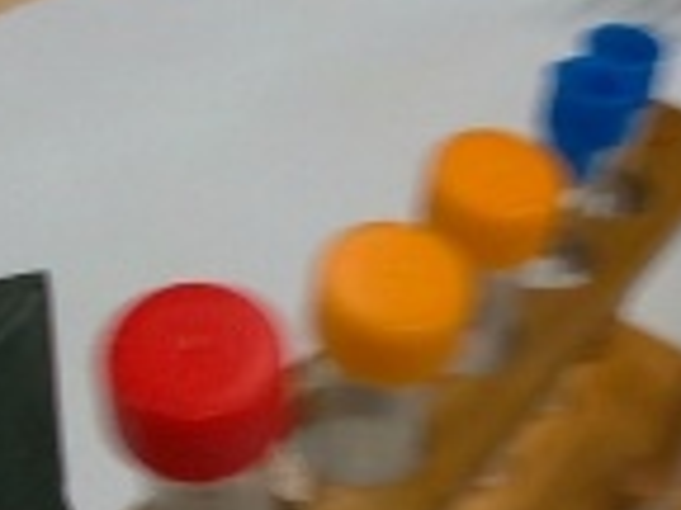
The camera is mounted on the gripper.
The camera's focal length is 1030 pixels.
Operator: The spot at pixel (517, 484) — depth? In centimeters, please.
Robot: 24.6
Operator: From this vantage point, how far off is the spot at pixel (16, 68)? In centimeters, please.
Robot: 40.1
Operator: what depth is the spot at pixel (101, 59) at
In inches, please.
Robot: 16.2
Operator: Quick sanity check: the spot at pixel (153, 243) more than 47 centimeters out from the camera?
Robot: Nope.
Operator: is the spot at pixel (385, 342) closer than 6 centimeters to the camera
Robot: Nope.
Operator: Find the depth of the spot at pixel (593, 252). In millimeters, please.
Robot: 205
